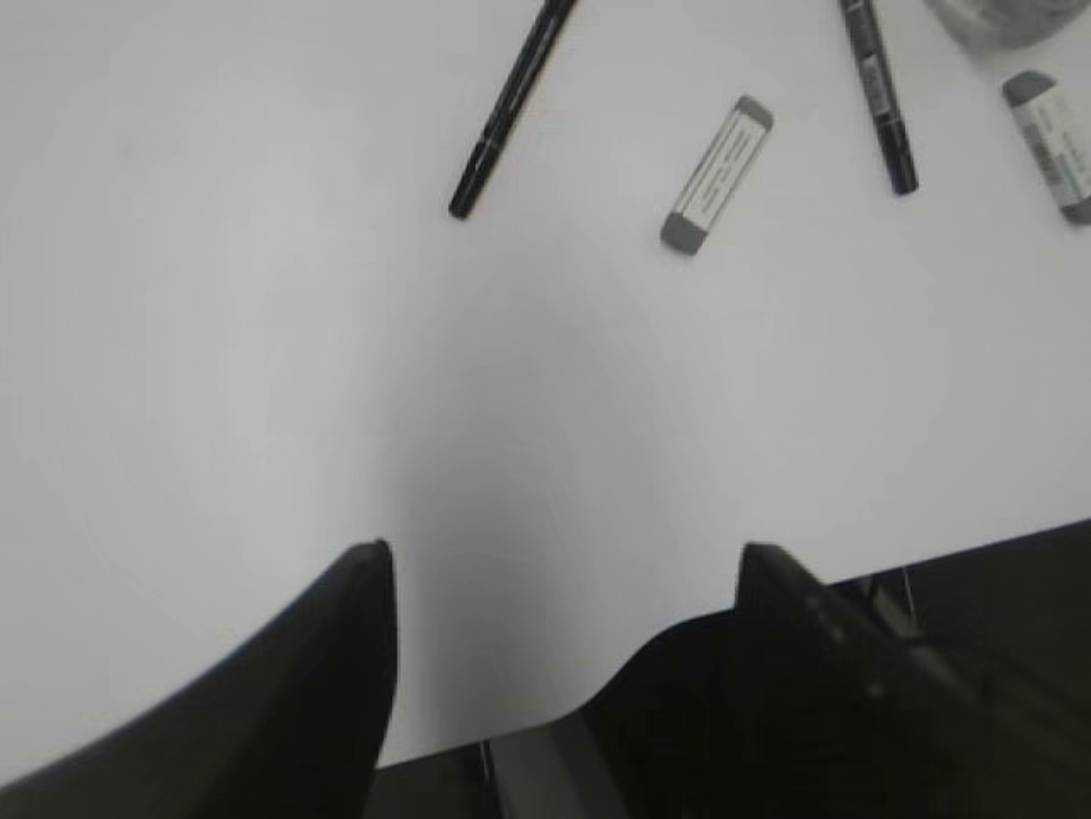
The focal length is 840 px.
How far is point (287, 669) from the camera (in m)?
0.084
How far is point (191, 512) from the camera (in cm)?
29.5
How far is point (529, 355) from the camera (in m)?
0.312
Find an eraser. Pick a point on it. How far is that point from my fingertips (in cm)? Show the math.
Where the fingertips would meet: at (562, 600), depth ≈ 12.0 cm
Eraser: at (733, 152), depth ≈ 31.2 cm
Forward = object depth - fingertip depth = 31.2 - 12.0 = 19.2 cm
Right of the fingertips ≈ 6.7 cm
Down from the fingertips ≈ -11.6 cm
Straight-line distance = √(forward² + right² + down²) = √(19.2² + 6.7² + (-11.6)²) = 23.4 cm
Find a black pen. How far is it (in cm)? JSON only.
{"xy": [513, 89], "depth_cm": 30.2}
